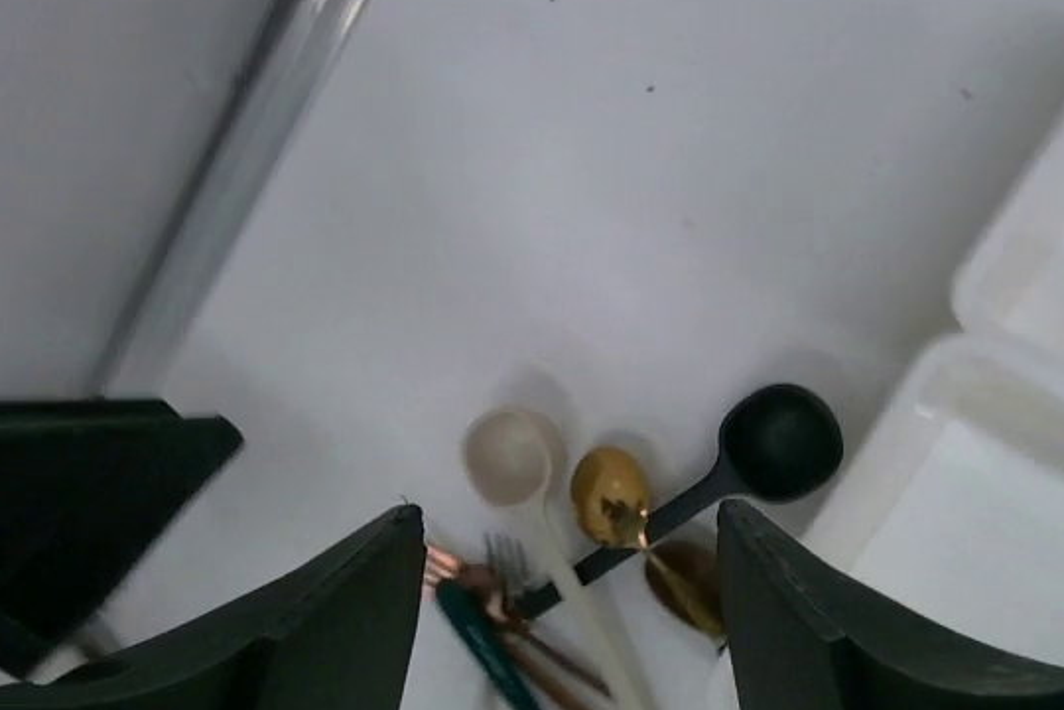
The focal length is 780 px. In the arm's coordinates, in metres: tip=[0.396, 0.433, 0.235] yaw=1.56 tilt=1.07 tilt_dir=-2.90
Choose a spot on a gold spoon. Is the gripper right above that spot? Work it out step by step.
Gold spoon: pixel (613, 499)
Going straight down, the gripper lands at: (784, 521)
Error right in the image ≈ -0.073 m
Error up in the image ≈ 0.011 m
Image right, in the arm's axes = (cos(yaw), sin(yaw)) = (cos(1.56), sin(1.56)) = (0.011, 1.000)
Image up, in the arm's axes = (-sin(yaw), cos(yaw)) = (-1.000, 0.011)
Move = error right × image right + error up × image up = -0.073 × (0.011, 1.000) + 0.011 × (-1.000, 0.011) = (-0.012, -0.073) m
New position = tip + move = (0.396, 0.433) + (-0.012, -0.073) = (0.384, 0.360) m
Distance to move = √((-0.012)² + (-0.073)²) = 0.074 m
Lined up (within 0.02 m)? 0.074 ≥ 0.02, so no
